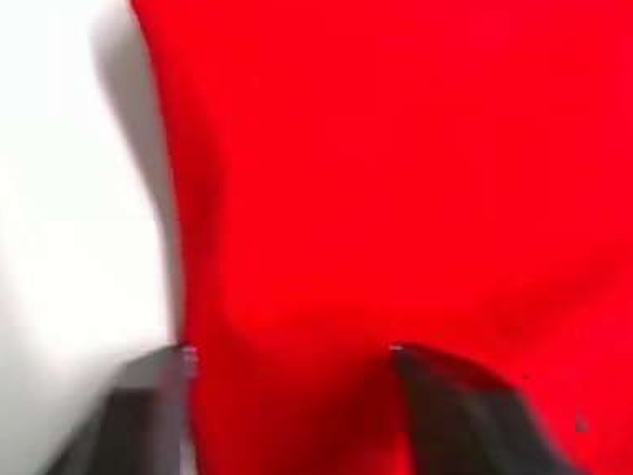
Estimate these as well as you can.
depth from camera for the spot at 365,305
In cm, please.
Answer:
The depth is 10.1 cm.
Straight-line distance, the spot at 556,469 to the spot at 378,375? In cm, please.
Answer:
3.6 cm or so.
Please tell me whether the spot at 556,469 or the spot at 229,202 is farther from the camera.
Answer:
It would be the spot at 229,202.
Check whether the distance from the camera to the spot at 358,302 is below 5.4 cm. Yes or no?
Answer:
no
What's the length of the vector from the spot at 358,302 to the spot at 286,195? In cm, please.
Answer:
I get 2.0 cm.
